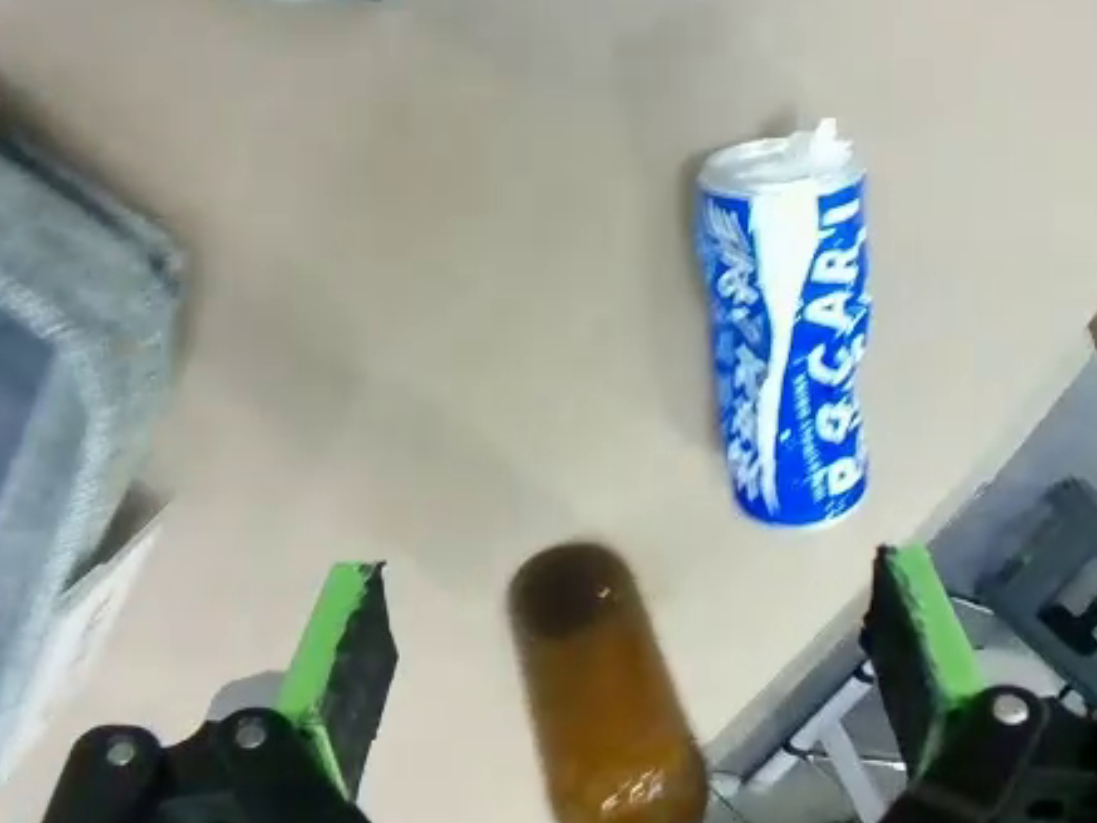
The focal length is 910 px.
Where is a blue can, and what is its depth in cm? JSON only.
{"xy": [781, 237], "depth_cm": 25.7}
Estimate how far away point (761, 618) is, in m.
0.386
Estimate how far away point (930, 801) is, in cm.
7.8
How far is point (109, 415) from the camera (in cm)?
19.1
